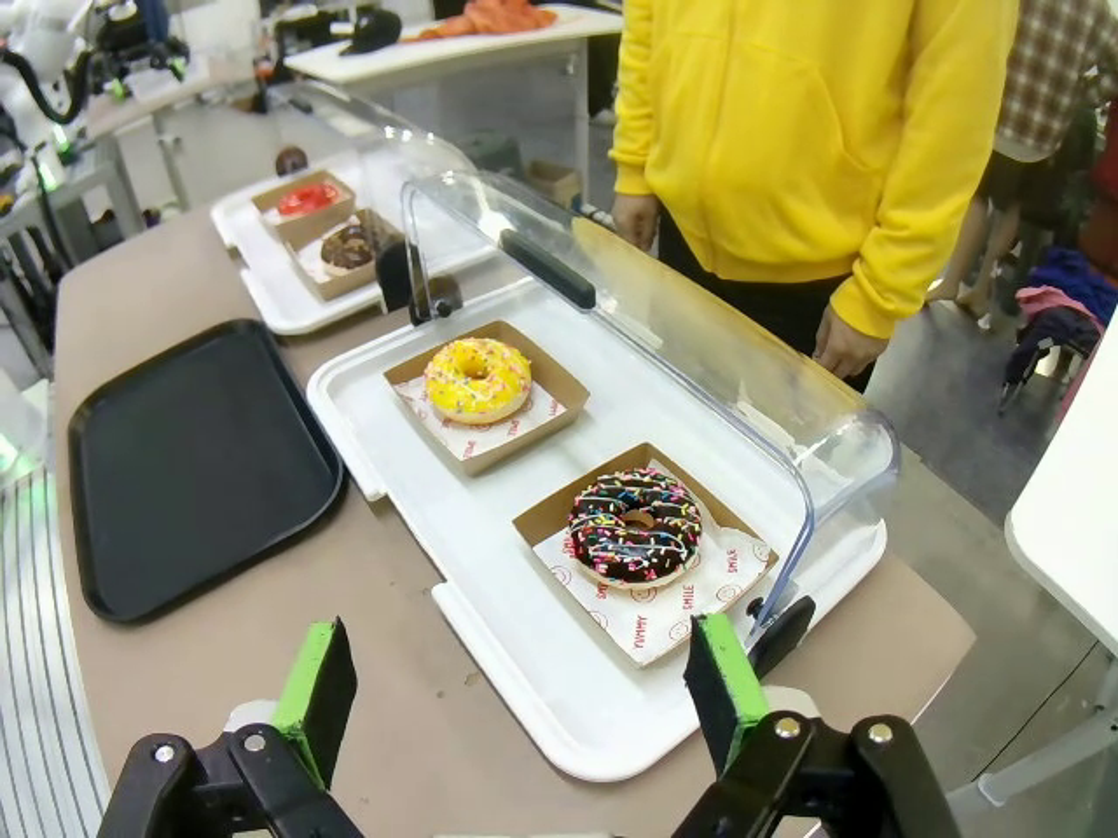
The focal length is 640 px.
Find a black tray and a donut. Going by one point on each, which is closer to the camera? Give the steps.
Black tray: pixel (203, 461), depth ≈ 55.6 cm
Donut: pixel (634, 524), depth ≈ 45.2 cm
Compare the depths: 45.2 < 55.6
Answer: donut
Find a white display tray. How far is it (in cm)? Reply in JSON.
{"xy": [603, 716], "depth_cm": 37.2}
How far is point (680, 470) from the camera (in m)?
0.487
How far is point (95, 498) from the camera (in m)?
0.535
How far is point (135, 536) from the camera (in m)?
0.501
